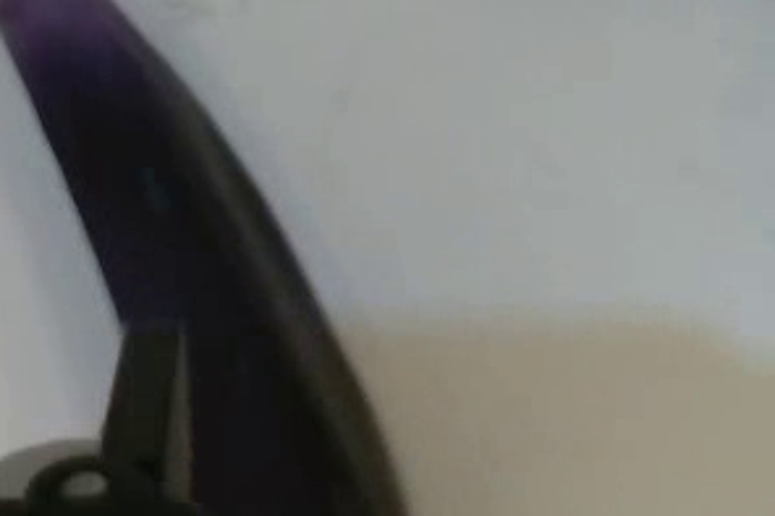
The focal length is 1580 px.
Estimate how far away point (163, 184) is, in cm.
34.2
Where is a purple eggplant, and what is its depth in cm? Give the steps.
Pixel: (189, 242)
Opposite edges: (106, 278), (266, 208)
Apparent size = √((266 - 106)² + (278 - 208)²) = 175 px
True size ≈ 4.0 cm
Distance from the camera = focal length × true size / apparent size = 1580 × 4.0 / 175 = 36.1 cm
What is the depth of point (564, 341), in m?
0.34
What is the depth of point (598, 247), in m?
0.34
